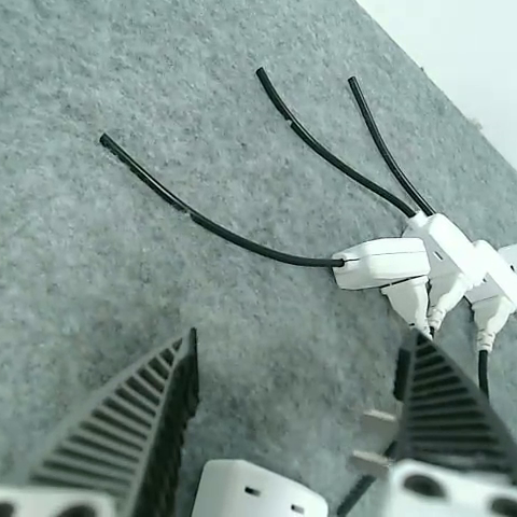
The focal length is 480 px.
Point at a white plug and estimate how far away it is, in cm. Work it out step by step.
Position in the image: (235, 489)
Edge pixels: (198, 488), (307, 488)
Span in the image = 307 - 198 = 109 px
Real span ≈ 4.0 cm
Distance = focal length × real span / span in the image = 480 × 4.0 / 109 = 17.6 cm
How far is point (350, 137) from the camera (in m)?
0.318
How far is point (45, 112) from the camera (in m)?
0.190
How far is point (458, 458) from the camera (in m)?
0.078
